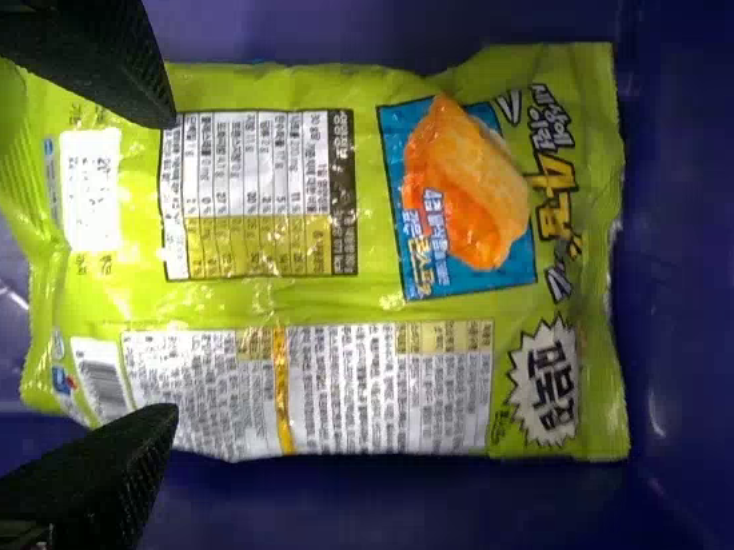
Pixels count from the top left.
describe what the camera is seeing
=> A green snack bag with Korean text lies back side up on a dark blue surface, with two black gripper fingers at the left edge.
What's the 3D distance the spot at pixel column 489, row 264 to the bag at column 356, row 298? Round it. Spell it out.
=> Five centimetres.
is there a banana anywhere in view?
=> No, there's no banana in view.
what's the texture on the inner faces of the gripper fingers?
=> fine parallel ridges
